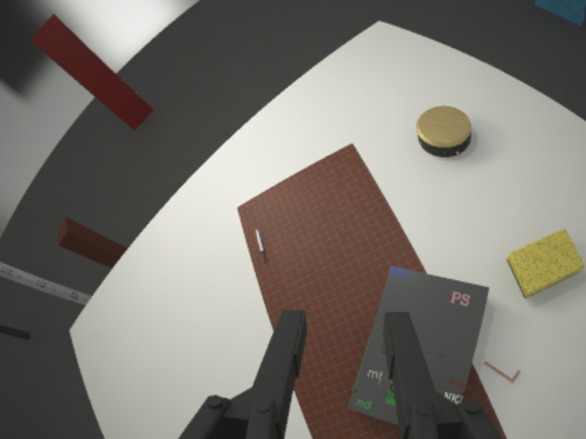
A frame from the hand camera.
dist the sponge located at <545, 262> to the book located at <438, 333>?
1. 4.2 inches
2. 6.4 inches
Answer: 2. 6.4 inches
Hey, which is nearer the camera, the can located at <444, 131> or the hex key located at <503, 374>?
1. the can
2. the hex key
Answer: 2. the hex key
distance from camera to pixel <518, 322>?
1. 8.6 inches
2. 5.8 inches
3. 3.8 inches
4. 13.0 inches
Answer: 4. 13.0 inches
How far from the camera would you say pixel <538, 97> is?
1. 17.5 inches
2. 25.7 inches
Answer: 1. 17.5 inches
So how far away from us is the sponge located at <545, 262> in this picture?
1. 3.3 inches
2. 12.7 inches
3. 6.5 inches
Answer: 2. 12.7 inches
